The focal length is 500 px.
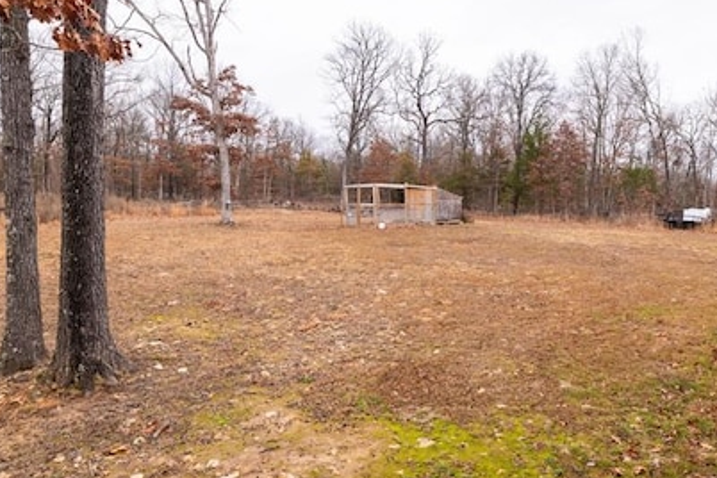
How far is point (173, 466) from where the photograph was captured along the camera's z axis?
322cm

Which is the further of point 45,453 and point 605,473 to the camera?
point 45,453

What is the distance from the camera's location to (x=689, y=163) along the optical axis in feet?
104

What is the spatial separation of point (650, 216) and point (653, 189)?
6.58 m

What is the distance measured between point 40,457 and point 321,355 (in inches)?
95.9

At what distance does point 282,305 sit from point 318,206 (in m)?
31.6

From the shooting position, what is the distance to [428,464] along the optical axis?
3085 mm

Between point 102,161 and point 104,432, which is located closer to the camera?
point 104,432

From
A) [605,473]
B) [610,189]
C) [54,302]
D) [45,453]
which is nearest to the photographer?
[605,473]

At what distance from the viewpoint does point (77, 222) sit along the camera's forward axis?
168 inches

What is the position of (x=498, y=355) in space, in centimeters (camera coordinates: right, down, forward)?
(146, 120, 502)

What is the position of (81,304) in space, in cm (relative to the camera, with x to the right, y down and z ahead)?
(-223, 53, 440)

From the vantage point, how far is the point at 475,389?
4233 mm

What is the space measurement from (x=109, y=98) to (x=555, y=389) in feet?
113

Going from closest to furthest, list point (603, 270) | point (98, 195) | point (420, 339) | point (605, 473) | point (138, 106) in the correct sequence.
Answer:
point (605, 473)
point (98, 195)
point (420, 339)
point (603, 270)
point (138, 106)

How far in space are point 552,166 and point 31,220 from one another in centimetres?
3152

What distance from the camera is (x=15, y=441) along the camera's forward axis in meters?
3.60

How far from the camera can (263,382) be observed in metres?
4.54

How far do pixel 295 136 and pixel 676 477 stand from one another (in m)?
48.9

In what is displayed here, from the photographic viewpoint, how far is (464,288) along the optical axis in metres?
8.31

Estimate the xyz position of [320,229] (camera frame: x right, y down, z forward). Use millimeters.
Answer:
(-1379, -385, 19964)

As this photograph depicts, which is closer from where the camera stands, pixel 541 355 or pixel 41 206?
pixel 541 355

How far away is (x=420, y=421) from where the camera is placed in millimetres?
3696
